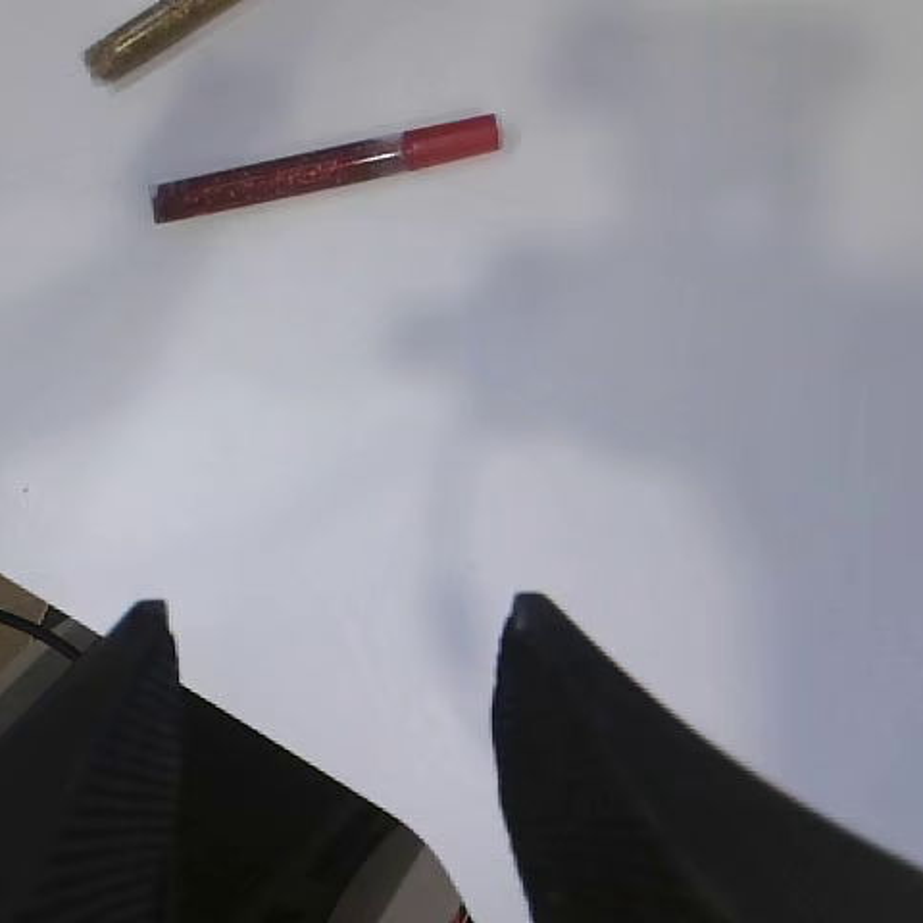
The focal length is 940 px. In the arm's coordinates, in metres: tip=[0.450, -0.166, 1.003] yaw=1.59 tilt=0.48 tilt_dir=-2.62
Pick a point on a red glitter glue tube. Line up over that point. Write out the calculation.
Red glitter glue tube: at (420, 149)
Spot straight below the gripper: (470, 493)
Error right in the picture ~ -0.018 m
Error up in the picture ~ 0.121 m
Picture right, in the arm's axes = (cos(yaw), sin(yaw)) = (cos(1.59), sin(1.59)) = (-0.019, 1.000)
Picture up, in the arm's axes = (-sin(yaw), cos(yaw)) = (-1.000, -0.019)
Move = error right * picture right + error up * picture up = -0.018 * (-0.019, 1.000) + 0.121 * (-1.000, -0.019) = (-0.121, -0.020) m
Target = tip + move = (0.450, -0.166) + (-0.121, -0.020) = (0.329, -0.186) m
Distance to move = sqrt((-0.121)**2 + (-0.020)**2) = 0.123 m
Already lined up (within 0.02 m)? 0.123 >= 0.02, so no
